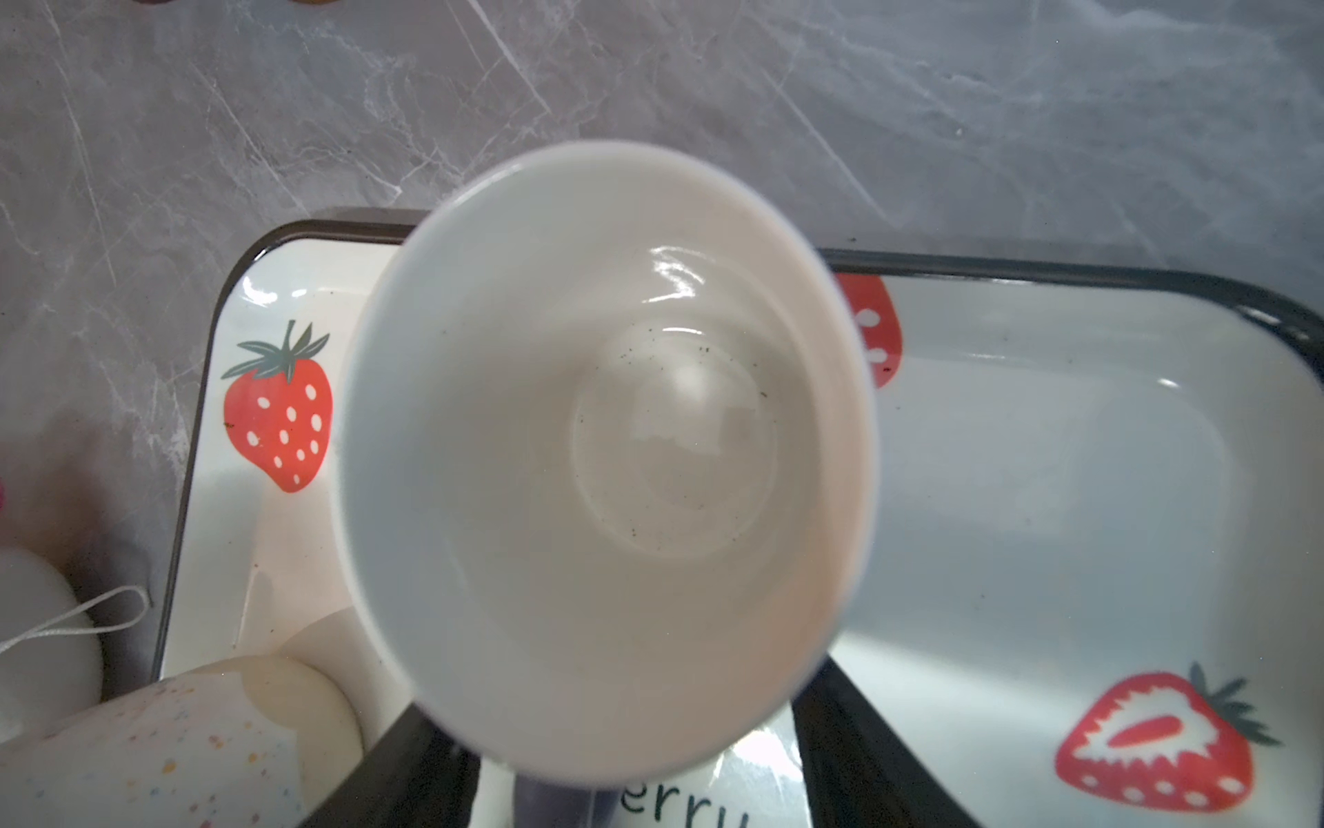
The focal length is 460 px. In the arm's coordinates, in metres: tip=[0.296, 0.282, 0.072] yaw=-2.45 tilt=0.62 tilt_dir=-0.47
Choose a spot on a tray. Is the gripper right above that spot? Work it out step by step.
Tray: at (1100, 406)
Where the gripper would land: (641, 666)
Error right in the picture ≈ 0.111 m
Error up in the picture ≈ 0.050 m
Picture right, in the arm's axes = (cos(yaw), sin(yaw)) = (cos(-2.45), sin(-2.45)) = (-0.770, -0.638)
Picture up, in the arm's axes = (-sin(yaw), cos(yaw)) = (0.638, -0.770)
Move = error right × picture right + error up × picture up = 0.111 × (-0.770, -0.638) + 0.050 × (0.638, -0.770) = (-0.054, -0.109) m
Goal = tip + move = (0.296, 0.282) + (-0.054, -0.109) = (0.242, 0.173) m
Distance to move = √((-0.054)² + (-0.109)²) = 0.122 m
Lined up (within 0.02 m)? 0.122 ≥ 0.02, so no
